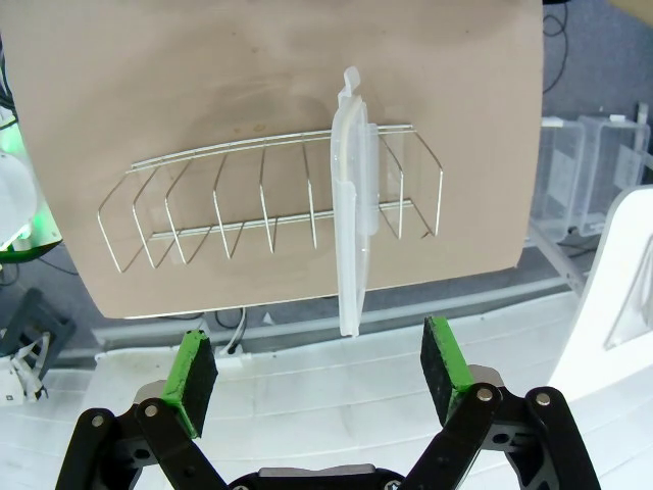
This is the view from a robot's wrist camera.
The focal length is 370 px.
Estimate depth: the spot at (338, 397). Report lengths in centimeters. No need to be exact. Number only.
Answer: 142
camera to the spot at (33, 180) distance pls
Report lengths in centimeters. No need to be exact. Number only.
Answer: 47
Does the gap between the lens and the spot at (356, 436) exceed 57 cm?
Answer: Yes.
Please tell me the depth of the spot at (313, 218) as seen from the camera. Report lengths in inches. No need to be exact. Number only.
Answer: 16
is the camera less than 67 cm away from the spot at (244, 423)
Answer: No.
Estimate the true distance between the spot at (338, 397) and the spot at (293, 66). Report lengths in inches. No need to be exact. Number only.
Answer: 53
